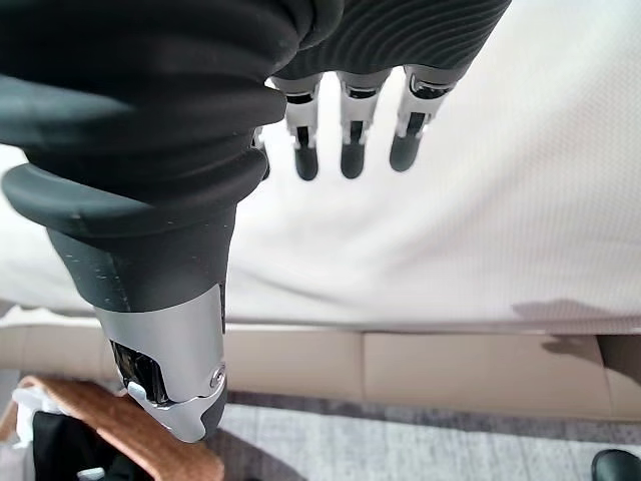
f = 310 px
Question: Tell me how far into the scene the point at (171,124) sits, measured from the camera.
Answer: Estimated at 0.046m.

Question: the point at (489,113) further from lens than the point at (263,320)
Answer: no

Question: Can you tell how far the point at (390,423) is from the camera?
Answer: About 0.581m from the camera.

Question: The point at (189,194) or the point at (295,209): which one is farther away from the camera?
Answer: The point at (295,209) sits farther back.

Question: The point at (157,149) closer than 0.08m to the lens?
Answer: yes

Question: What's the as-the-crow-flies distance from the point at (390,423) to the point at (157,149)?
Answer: approx 0.648m

